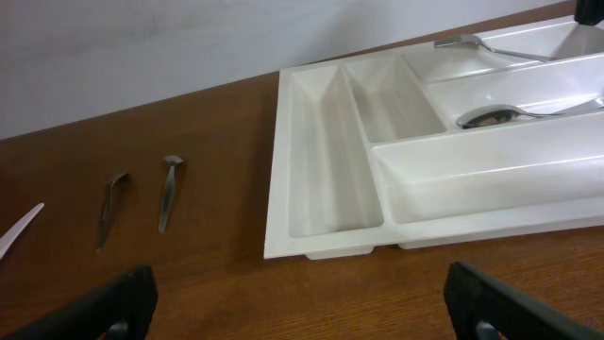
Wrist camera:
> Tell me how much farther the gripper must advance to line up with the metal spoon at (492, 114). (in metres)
0.284
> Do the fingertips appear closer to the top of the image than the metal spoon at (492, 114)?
no
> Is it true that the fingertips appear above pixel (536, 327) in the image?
yes
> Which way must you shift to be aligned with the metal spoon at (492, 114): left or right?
right
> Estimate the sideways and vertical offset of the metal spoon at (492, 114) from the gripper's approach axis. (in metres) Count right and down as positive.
[0.224, 0.027]
